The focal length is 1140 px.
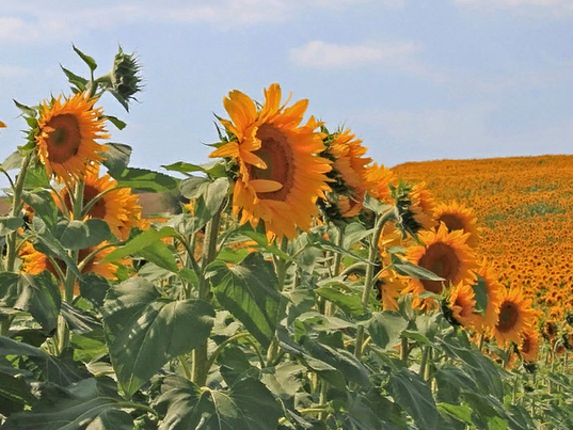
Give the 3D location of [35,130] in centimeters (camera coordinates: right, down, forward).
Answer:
(-62, -21, 279)

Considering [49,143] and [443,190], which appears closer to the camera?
[49,143]

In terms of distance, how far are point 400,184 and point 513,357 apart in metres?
3.31

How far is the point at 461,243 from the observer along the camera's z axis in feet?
11.8

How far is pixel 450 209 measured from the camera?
376 centimetres

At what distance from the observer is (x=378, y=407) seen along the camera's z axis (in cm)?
291

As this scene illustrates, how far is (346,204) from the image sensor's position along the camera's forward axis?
9.80 feet

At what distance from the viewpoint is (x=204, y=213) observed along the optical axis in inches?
83.0

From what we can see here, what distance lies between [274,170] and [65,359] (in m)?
0.65

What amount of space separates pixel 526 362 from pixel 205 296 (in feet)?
13.9

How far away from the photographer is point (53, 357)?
2343 millimetres

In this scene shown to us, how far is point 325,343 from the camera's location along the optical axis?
106 inches

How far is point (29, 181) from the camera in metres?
2.85

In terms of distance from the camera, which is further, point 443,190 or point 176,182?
point 443,190

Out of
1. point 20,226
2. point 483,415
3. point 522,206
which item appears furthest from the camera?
point 522,206

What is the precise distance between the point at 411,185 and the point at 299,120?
4.02 ft

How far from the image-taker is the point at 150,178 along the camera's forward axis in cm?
259

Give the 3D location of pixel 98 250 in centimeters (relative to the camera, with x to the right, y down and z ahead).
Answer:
(-53, 10, 317)

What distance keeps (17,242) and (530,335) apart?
11.3ft

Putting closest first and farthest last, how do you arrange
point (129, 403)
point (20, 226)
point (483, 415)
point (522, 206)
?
point (129, 403) → point (20, 226) → point (483, 415) → point (522, 206)

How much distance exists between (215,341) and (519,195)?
110 ft

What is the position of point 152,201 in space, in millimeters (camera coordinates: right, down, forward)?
(-3010, -308, 25438)
